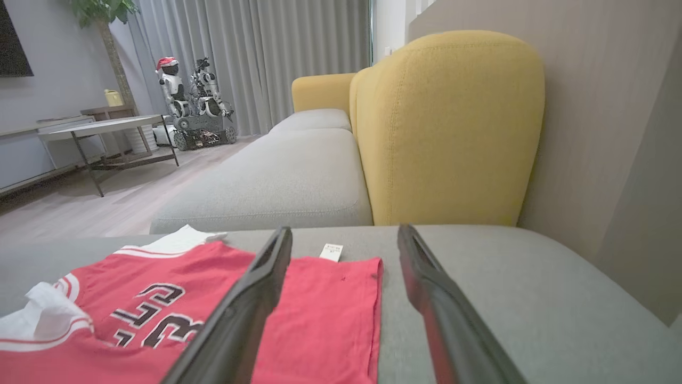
In this picture, how far from the camera is the jersey at 197,290?
Answer: About 0.30 meters.
Depth to pixel 220,70, please.
Answer: About 3.33 meters.
what depth is pixel 273,340 at
Answer: About 0.24 meters.
Pick the nearer of pixel 48,214 and pixel 119,165.
Answer: Pixel 48,214.
How much farther than pixel 116,116 is pixel 251,55 from the camera?
Answer: About 0.78 meters.
How far back from the lens is pixel 241,61?
Answer: About 3.29 meters.
